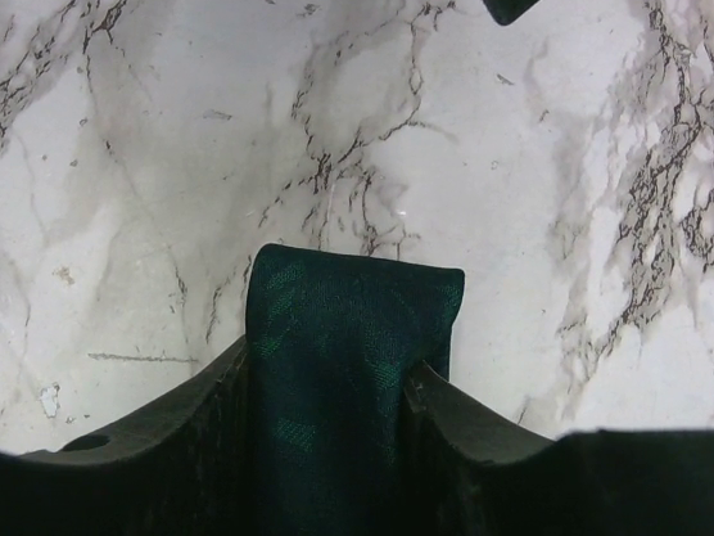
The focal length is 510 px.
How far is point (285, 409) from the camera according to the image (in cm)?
12.5

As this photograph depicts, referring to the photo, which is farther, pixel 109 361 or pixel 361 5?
pixel 361 5

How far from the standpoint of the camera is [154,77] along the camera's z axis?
0.17m

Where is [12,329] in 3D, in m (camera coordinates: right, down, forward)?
(-0.103, 0.018, 0.145)

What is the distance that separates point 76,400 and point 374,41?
0.15m

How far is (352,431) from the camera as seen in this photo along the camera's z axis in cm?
12.3

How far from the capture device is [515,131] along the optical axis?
18.3 centimetres

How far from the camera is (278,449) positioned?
0.12 m

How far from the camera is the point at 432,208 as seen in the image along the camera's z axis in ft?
0.56

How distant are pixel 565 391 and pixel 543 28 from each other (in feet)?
0.45

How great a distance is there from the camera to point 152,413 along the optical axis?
0.09m

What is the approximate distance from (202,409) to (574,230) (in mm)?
141

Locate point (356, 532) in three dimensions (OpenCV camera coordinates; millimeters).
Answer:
(0, 64, 118)

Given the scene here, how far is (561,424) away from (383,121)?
0.12 meters

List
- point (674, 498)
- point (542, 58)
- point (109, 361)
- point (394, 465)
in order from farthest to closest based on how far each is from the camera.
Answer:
1. point (542, 58)
2. point (109, 361)
3. point (394, 465)
4. point (674, 498)

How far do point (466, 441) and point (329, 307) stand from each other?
2.50 inches

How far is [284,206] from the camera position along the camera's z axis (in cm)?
16.5

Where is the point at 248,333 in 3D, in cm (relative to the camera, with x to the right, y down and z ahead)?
(-2.8, 1.7, 13.0)

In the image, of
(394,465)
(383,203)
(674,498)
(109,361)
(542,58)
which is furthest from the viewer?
(542,58)

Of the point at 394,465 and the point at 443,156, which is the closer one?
the point at 394,465

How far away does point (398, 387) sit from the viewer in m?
0.12

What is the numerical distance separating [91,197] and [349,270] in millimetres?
89

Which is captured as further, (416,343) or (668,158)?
(668,158)
